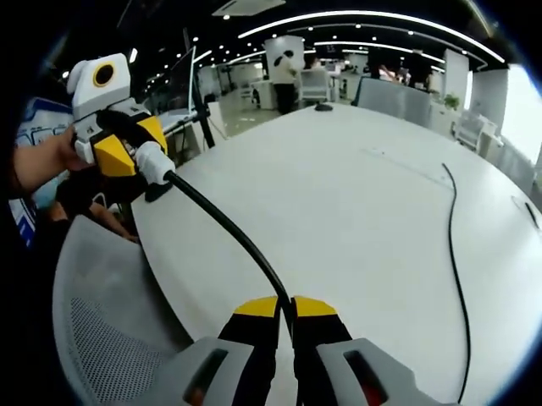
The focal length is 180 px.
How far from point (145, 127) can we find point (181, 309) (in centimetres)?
23.5

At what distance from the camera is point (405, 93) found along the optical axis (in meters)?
0.676

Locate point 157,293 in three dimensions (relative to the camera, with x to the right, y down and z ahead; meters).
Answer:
(-0.204, 0.141, 0.227)

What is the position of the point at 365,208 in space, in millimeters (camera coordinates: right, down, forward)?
(159, -3, 305)

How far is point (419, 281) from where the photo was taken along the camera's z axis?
0.187 metres

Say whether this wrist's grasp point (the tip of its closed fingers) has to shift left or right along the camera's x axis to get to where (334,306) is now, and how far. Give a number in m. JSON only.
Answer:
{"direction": "right", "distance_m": 0.064}

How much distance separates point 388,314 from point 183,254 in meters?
0.329

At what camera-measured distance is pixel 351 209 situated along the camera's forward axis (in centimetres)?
30.8

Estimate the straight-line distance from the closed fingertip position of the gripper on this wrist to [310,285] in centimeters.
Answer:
10.7

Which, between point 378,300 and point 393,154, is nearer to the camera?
point 378,300

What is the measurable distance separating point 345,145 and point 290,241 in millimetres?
385

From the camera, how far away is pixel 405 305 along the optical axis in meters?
0.169

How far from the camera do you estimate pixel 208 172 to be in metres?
0.463

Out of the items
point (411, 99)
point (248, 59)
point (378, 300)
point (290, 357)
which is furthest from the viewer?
point (248, 59)

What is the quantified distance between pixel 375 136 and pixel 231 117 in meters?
3.926

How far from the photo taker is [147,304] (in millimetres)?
198

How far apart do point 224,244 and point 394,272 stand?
0.268 metres

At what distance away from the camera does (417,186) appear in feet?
1.092

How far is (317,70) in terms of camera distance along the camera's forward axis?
2096 mm

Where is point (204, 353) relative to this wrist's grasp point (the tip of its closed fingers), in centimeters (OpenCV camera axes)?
(-3.0, -1.1, -8.1)

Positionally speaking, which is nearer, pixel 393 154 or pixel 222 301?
pixel 222 301

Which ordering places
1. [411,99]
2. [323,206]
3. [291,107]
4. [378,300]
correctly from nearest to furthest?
1. [378,300]
2. [323,206]
3. [411,99]
4. [291,107]

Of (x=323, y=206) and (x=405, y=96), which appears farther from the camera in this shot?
(x=405, y=96)

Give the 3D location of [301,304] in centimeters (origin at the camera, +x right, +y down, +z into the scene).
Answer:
(1.2, 5.2, 8.9)

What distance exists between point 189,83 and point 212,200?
1.333ft

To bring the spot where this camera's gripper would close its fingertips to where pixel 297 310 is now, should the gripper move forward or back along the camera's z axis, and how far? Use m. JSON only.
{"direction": "back", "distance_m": 0.043}

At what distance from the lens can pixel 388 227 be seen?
10.52 inches
